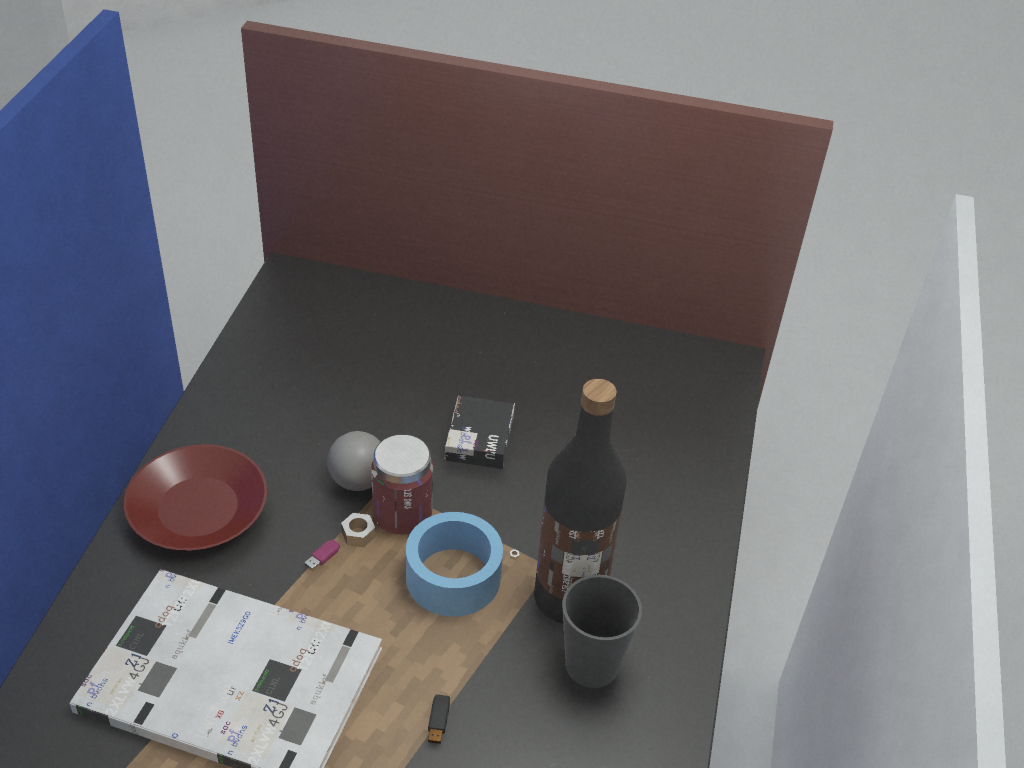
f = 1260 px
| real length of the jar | 0.11 m |
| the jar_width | 0.06 m |
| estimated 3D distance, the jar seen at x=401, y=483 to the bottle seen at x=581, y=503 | 0.23 m |
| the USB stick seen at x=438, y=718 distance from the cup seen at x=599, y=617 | 0.19 m |
